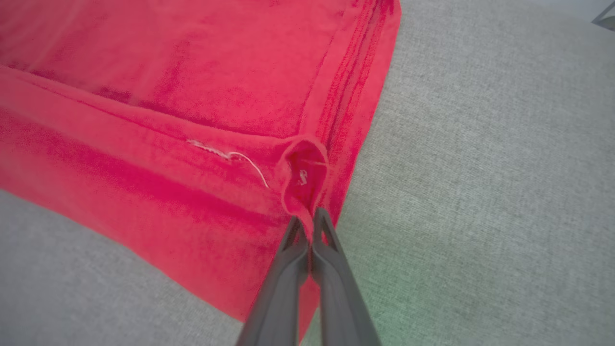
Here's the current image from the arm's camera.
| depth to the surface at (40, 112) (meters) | 0.14 |
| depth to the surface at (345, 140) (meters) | 0.14 |
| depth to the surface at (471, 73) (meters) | 0.16 |
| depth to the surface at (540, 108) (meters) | 0.15 |
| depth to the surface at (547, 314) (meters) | 0.12 |
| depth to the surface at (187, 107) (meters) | 0.15 |
